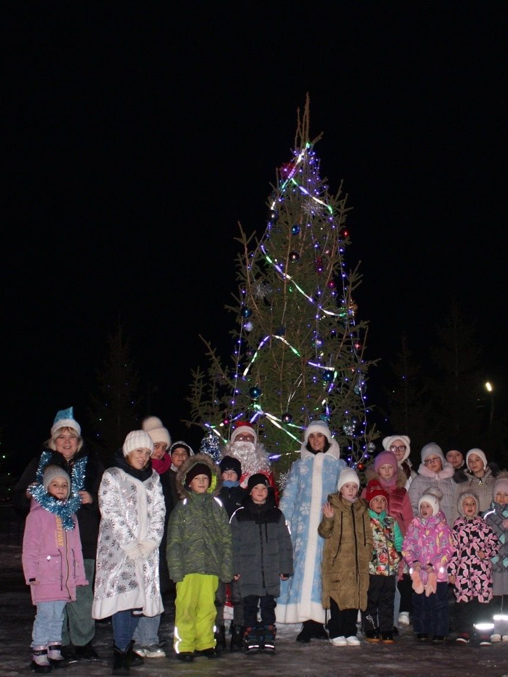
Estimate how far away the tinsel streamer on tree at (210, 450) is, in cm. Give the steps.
Edges: (201, 440), (222, 456)
Actual size ≈ 31.0 cm
Apparent size = √((222 − 201)² + (456 − 440)²) = 26 px
Focal length ≈ 910 px
Depth = focal length × actual size ÷ apparent size = 910 × 31.0 ÷ 26 = 1085.0 cm
